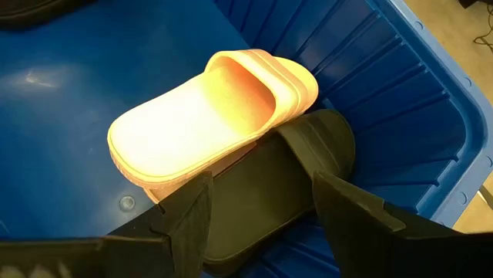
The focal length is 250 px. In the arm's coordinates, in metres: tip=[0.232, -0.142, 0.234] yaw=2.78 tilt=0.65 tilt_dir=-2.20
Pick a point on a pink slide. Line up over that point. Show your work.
Pink slide: pixel (208, 108)
Where the gripper would land: (226, 196)
Error right in the image ~ -0.023 m
Error up in the image ~ 0.084 m
Image right, in the arm's axes = (cos(yaw), sin(yaw)) = (cos(2.78), sin(2.78)) = (-0.935, 0.354)
Image up, in the arm's axes = (-sin(yaw), cos(yaw)) = (-0.354, -0.935)
Move = error right * image right + error up * image up = -0.023 * (-0.935, 0.354) + 0.084 * (-0.354, -0.935) = (-0.008, -0.087) m
Target = tip + move = (0.232, -0.142) + (-0.008, -0.087) = (0.224, -0.229) m
Distance to move = sqrt((-0.008)**2 + (-0.087)**2) = 0.087 m
Lined up already (within 0.02 m)? 0.087 >= 0.02, so no
